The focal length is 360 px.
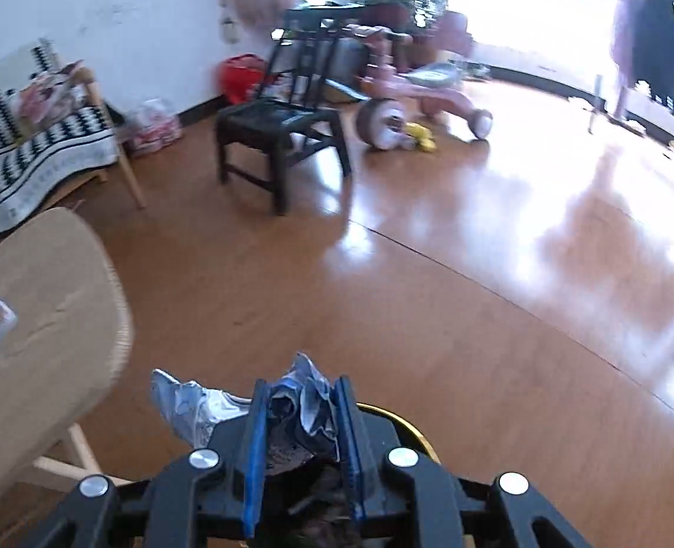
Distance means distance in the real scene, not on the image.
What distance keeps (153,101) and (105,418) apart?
1.756 meters

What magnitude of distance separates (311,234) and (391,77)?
0.745m

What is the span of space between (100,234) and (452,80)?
1.628 m

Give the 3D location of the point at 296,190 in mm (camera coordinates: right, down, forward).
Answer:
(-142, -303, 1285)

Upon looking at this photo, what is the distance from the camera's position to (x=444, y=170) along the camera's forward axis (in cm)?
133.7

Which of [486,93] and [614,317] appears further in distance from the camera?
[486,93]

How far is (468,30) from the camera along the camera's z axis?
4.226ft

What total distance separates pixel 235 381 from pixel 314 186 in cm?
79.1

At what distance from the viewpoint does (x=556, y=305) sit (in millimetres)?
840

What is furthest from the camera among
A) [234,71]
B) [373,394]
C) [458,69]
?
[234,71]

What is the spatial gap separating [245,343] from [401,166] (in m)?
0.925

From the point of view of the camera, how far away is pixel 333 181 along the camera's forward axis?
1.313 meters

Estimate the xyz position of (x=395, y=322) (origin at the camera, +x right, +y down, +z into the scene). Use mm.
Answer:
(138, 112, 839)

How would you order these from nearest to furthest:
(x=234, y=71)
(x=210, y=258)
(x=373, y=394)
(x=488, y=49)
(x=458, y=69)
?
(x=373, y=394), (x=210, y=258), (x=458, y=69), (x=234, y=71), (x=488, y=49)

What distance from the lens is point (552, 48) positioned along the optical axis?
203.9cm

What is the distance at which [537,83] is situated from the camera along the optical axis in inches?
90.18

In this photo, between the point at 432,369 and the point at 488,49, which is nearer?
the point at 432,369

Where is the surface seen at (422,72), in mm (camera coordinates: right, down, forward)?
(394, -889, 1400)

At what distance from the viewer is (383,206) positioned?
1.176 meters

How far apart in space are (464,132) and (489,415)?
1406 mm

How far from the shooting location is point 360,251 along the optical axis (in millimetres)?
1025

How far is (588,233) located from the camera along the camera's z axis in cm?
104.9
